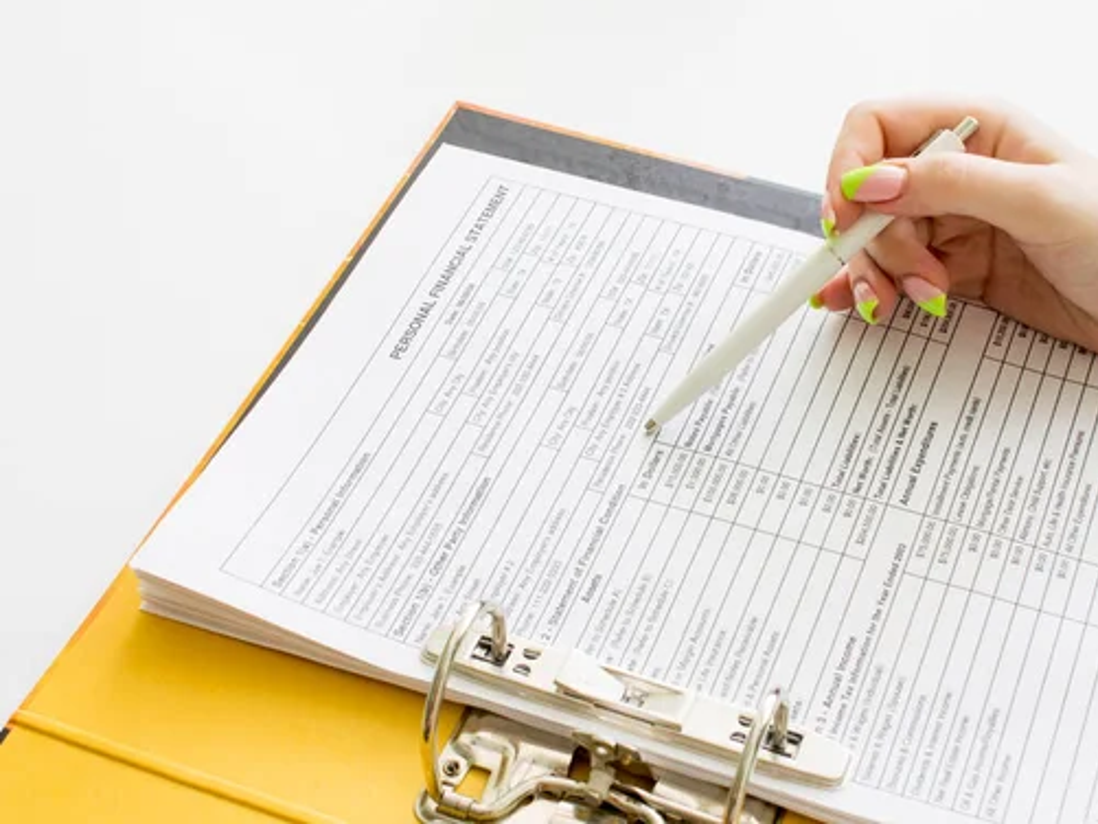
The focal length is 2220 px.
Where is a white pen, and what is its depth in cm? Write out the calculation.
Position in the image: (790, 294)
Edges: (645, 430), (974, 119)
Size in the image = √((974 - 645)² + (430 - 119)²) = 453 px
Actual size ≈ 13.5 cm
Distance = focal length · actual size / size in the image = 2220 · 13.5 / 453 = 66.2 cm
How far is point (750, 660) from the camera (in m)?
0.611
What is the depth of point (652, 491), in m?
0.649
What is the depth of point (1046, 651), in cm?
60.7
